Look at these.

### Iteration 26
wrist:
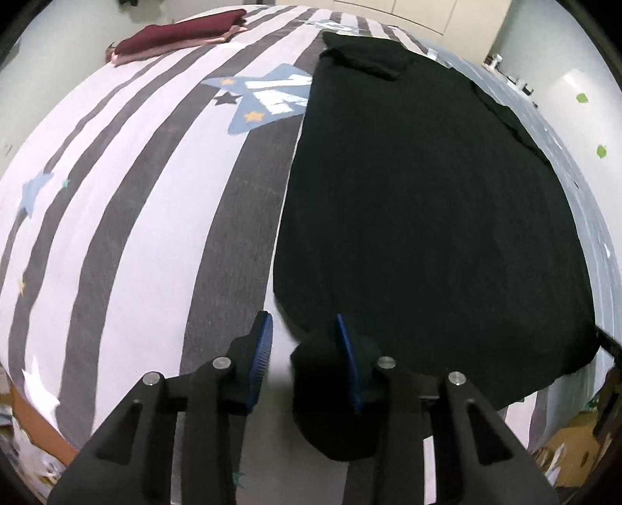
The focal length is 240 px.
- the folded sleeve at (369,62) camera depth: 25.7 centimetres

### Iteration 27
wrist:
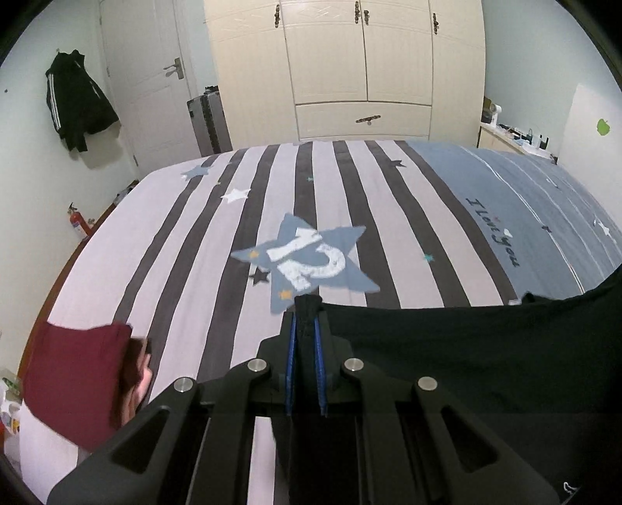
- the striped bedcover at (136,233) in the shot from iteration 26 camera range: 13.5 centimetres
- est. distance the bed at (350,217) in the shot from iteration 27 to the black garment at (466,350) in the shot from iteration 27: 28.1 centimetres
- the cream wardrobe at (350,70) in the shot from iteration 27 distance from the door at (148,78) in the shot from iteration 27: 159.3 centimetres
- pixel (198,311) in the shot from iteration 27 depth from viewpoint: 29.8 centimetres
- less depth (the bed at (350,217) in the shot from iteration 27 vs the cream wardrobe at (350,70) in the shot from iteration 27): the bed
